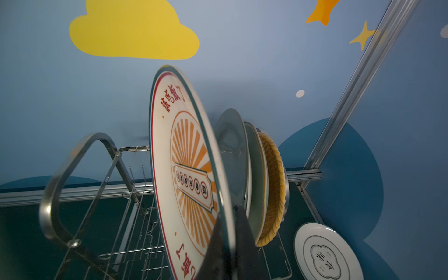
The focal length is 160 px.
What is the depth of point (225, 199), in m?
0.076
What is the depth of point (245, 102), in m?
0.471
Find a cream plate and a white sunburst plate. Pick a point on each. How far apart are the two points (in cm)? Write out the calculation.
Cream plate: pixel (325, 258), depth ≈ 50.0 cm
White sunburst plate: pixel (189, 173), depth ≈ 16.4 cm
Gap in the image plane ≈ 49.7 cm
Depth gap = 50.0 - 16.4 = 33.6 cm
Total distance = √(gap in the image plane² + depth gap²) = √(49.7² + 33.6²) = 60.0 cm
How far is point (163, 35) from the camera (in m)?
0.342
